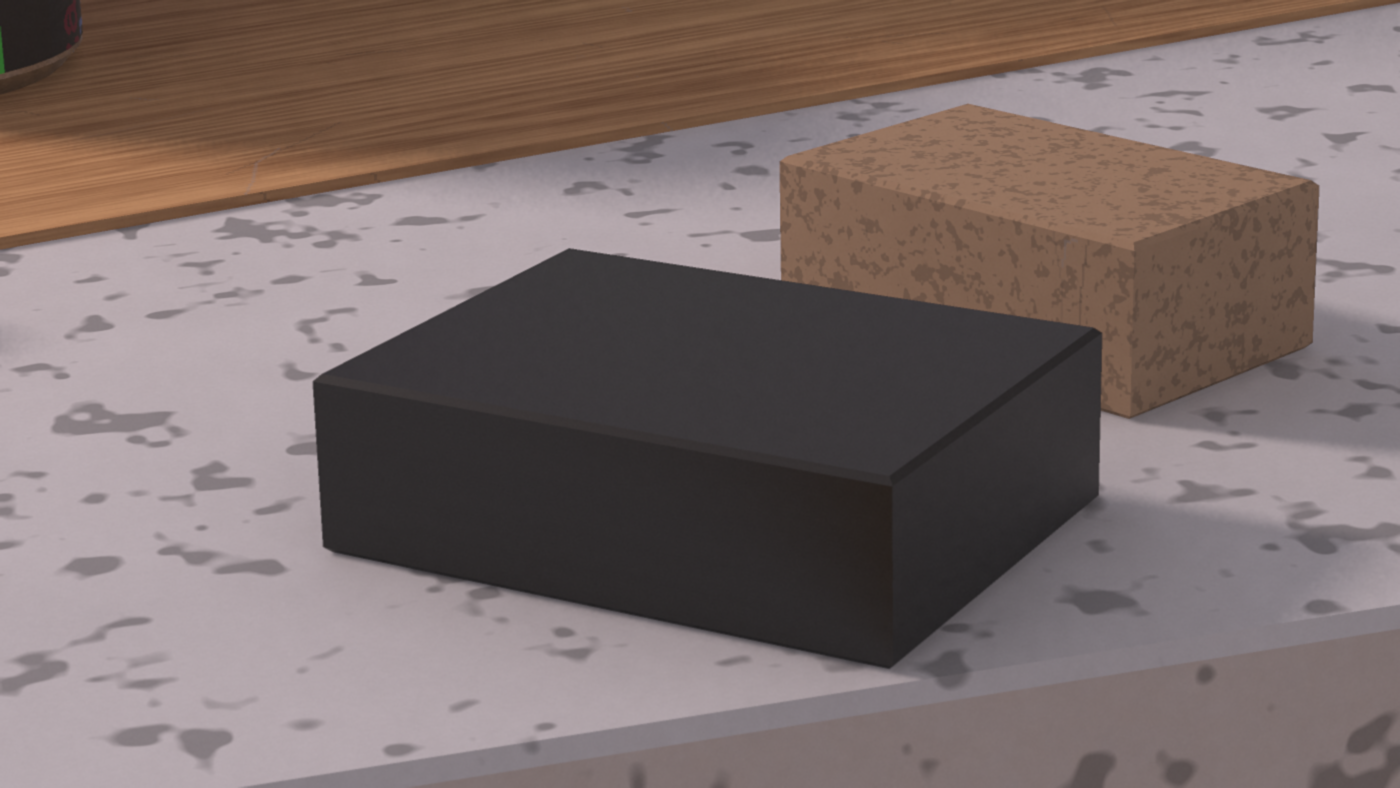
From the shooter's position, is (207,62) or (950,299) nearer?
(950,299)

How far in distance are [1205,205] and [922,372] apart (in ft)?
0.239

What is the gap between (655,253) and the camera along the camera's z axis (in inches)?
19.86

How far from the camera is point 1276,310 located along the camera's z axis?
0.448 metres

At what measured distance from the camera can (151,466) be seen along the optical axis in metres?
0.423

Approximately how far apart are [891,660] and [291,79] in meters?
0.276

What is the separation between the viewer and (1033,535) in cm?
38.8

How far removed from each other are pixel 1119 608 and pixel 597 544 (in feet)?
0.195

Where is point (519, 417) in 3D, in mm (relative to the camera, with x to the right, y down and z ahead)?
(-20, 3, 373)

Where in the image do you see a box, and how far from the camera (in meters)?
(714, 449), 0.361 meters

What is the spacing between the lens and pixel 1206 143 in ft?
1.826

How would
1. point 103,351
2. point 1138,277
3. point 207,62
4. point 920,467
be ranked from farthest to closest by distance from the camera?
point 207,62 > point 103,351 > point 1138,277 > point 920,467

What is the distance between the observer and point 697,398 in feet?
1.233

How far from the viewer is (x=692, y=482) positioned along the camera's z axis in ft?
1.193

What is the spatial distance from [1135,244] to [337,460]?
0.354 feet

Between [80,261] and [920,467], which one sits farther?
[80,261]

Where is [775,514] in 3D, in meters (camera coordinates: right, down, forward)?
(0.008, 0.013, 0.360)

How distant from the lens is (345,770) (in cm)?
33.9
